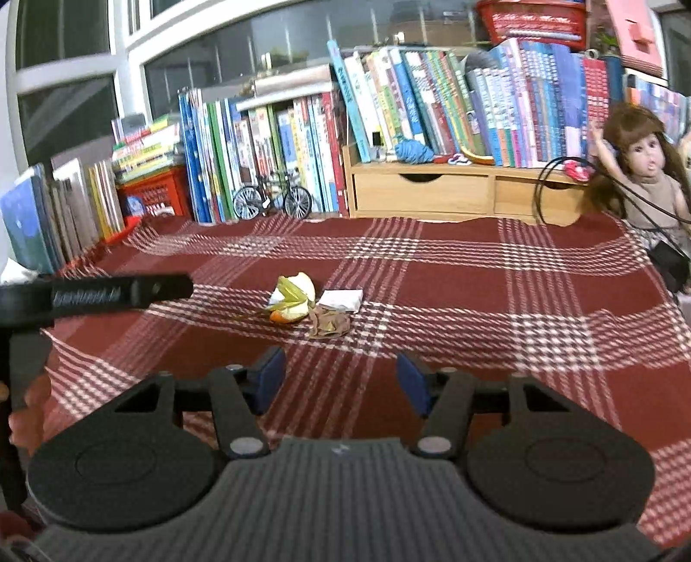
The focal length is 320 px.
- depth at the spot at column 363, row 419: 0.206 meters.
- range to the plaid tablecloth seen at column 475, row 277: 0.340 meters.
